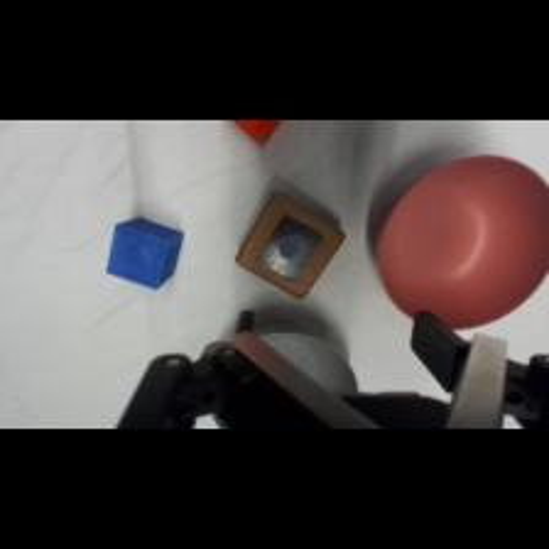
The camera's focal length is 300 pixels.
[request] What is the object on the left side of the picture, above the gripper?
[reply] A blue cube
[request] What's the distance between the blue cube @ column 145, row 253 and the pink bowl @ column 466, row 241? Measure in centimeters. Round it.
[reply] 36
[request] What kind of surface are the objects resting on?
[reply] A plain white surface
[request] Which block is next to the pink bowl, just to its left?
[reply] The brown block with a dark, shiny centre
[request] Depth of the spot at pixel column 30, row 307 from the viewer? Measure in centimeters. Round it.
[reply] 38
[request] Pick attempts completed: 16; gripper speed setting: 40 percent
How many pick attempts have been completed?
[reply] 16 pick attempts have been completed.
